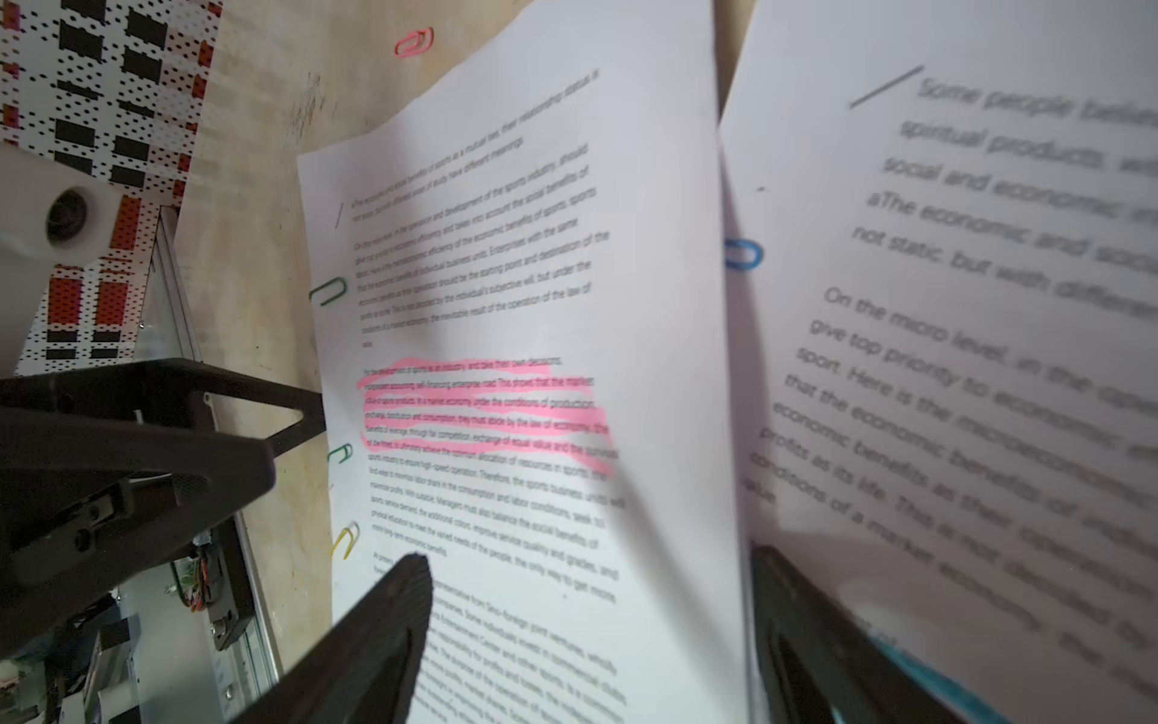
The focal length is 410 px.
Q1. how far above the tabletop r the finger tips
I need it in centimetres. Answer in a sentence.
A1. I'd estimate 2.8 centimetres.

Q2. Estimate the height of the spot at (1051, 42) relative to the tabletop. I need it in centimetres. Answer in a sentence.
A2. It's 0.0 centimetres up.

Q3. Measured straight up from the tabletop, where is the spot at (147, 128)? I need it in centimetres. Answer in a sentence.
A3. Its height is 2.0 centimetres.

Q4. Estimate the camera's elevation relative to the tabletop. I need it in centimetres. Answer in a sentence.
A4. The camera is at 10.6 centimetres.

